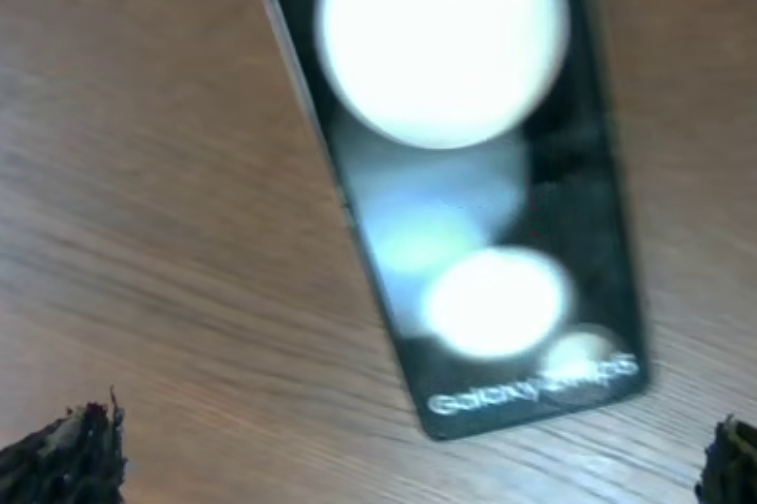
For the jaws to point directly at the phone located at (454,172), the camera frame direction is up.
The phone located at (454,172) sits 0.160 m from the camera.
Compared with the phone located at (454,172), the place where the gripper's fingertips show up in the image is lower.
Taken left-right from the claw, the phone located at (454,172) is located 0.008 m to the right.
